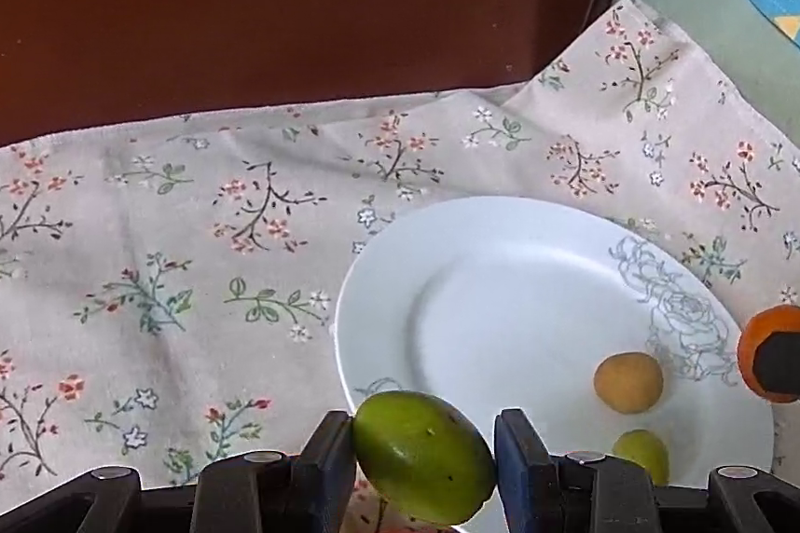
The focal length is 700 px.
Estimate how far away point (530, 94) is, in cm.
45.0
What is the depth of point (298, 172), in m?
0.345
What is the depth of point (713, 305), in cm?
34.3
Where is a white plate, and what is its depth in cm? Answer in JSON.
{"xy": [488, 304], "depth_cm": 32.2}
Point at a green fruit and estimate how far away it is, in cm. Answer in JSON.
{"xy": [426, 459], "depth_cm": 13.9}
